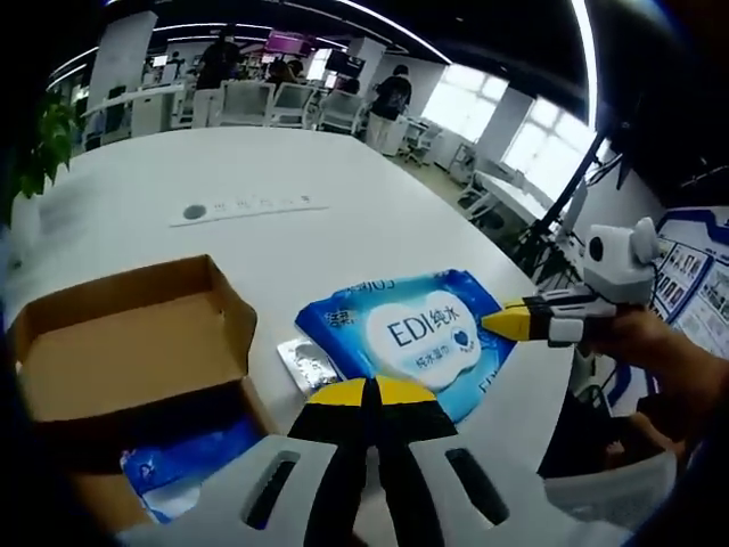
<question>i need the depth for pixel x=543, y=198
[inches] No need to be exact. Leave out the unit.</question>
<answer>134</answer>
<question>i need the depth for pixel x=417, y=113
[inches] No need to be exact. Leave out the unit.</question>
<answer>187</answer>
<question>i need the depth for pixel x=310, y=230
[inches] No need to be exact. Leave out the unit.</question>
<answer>15</answer>
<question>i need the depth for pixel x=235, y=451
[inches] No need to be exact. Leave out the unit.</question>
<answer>4</answer>
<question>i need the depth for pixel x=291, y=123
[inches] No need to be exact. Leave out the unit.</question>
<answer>82</answer>
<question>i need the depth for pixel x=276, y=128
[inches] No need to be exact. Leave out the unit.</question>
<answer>30</answer>
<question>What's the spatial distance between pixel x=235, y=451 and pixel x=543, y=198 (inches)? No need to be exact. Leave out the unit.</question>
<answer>188</answer>
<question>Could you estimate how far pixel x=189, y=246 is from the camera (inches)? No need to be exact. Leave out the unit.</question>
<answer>10</answer>
